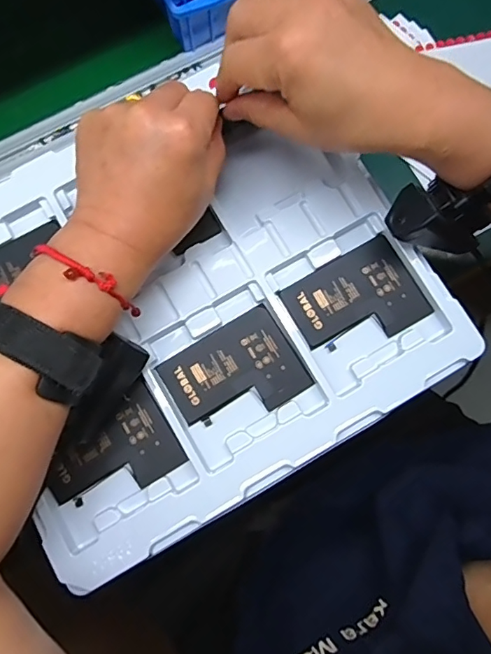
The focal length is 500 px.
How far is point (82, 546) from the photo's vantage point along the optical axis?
32.5cm

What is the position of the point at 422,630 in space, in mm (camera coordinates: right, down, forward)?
(69, 119, 194)

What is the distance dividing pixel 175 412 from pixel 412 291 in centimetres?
18.9

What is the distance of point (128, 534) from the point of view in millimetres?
320

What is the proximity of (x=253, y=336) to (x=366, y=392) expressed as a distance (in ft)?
0.284

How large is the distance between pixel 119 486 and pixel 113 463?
1.6 centimetres

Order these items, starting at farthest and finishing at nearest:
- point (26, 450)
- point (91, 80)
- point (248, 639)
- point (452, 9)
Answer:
point (91, 80) → point (452, 9) → point (248, 639) → point (26, 450)

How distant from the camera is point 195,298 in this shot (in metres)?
0.349

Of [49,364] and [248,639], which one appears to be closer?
[49,364]

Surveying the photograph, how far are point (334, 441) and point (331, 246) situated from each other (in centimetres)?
13.9

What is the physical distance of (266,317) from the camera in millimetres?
353

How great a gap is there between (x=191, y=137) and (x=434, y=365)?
0.217 m

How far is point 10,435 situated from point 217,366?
5.75 inches

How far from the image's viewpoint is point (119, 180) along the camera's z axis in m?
0.268

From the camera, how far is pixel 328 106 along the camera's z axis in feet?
0.858

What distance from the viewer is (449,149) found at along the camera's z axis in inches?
11.03

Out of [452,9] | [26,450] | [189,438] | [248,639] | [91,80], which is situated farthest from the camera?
[91,80]

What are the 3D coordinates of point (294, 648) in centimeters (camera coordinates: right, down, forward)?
(2.3, 15.4, 23.9)

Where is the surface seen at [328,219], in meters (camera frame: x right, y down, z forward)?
(0.060, -0.078, 0.359)

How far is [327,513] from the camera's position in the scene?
0.370 m

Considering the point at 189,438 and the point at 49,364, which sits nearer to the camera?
the point at 49,364

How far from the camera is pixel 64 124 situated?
0.509 m

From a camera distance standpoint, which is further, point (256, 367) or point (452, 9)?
point (452, 9)
